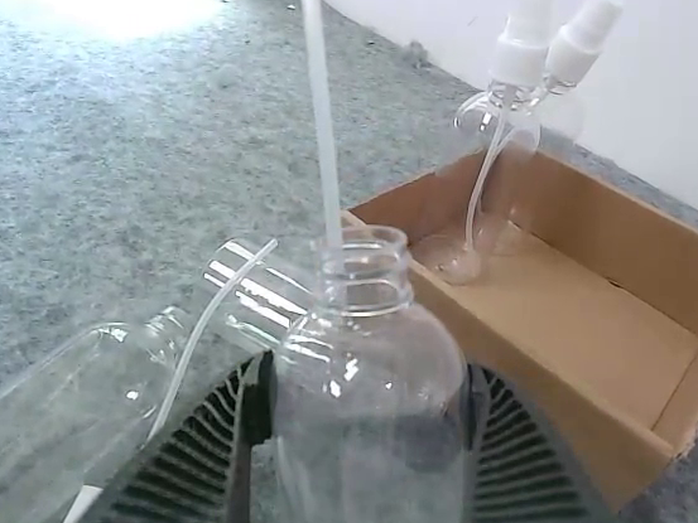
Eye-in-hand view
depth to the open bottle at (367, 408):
11.7 centimetres
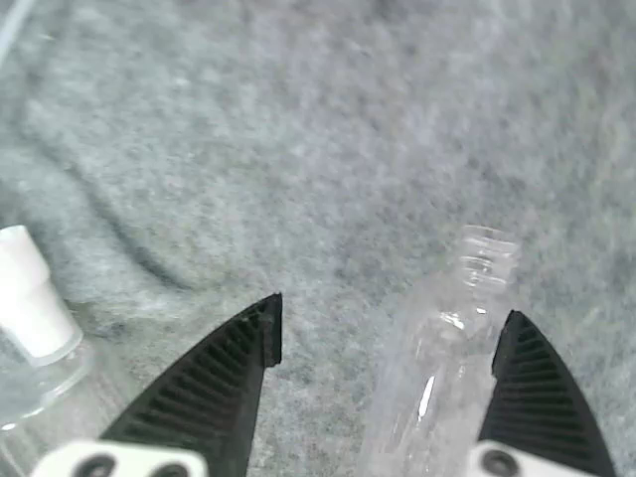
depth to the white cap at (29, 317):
14.8 centimetres
